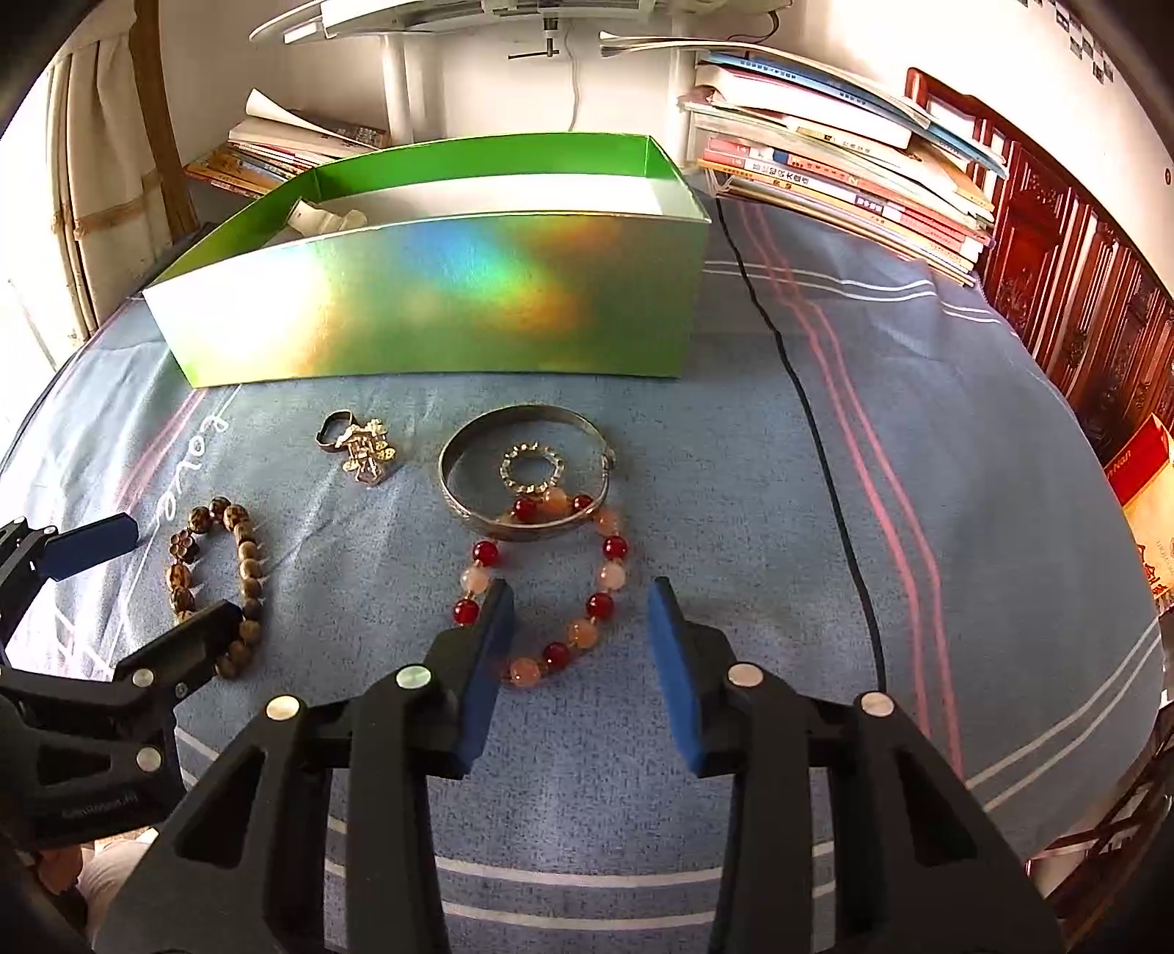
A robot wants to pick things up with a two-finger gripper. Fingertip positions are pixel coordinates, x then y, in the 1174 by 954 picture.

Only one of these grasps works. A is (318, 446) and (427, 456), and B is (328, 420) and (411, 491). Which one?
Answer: A

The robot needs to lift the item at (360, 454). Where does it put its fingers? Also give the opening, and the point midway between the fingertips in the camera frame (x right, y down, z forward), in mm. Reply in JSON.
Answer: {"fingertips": [[306, 457], [442, 444]], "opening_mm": 59, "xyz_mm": [-80, -10, 159]}

